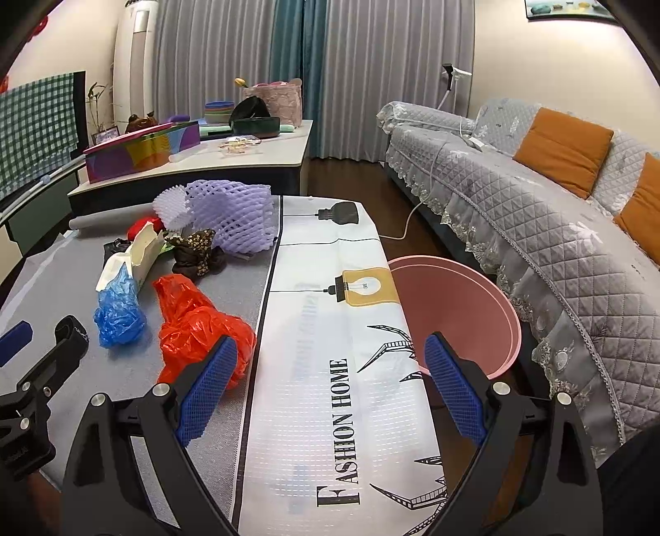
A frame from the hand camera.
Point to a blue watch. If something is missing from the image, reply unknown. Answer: unknown
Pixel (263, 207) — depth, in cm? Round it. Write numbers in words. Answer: Thirty centimetres
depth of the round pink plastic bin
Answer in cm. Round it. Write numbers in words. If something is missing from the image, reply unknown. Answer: Forty-three centimetres
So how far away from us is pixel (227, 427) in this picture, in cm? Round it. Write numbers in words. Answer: Sixteen centimetres
